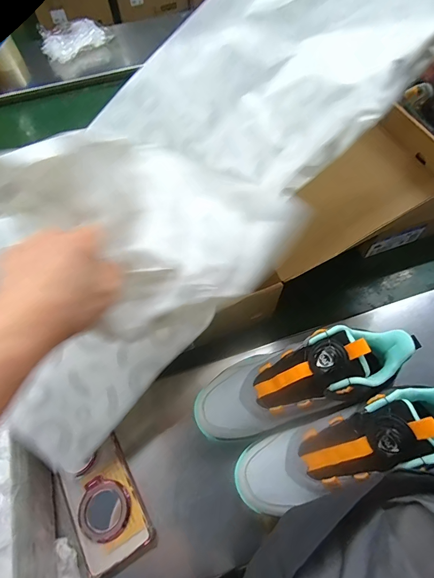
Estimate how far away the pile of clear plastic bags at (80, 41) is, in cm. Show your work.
Endpoints: (41, 47), (114, 34)
Real span ≈ 19.7 cm
Apparent span = √((114 - 41)² + (47 - 34)²) = 74 px
Focal length ≈ 330 px
Distance = focal length × real span / apparent span = 330 × 19.7 / 74 = 87.9 cm
